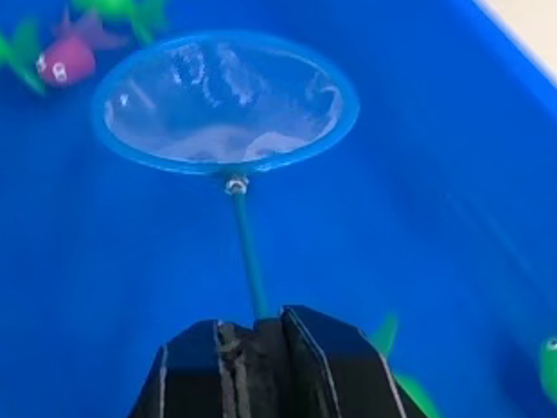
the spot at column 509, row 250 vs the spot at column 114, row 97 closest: spot at column 114, row 97
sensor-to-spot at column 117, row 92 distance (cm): 20.7
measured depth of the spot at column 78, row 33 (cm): 25.8
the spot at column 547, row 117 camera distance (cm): 22.2
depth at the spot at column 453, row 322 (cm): 23.9
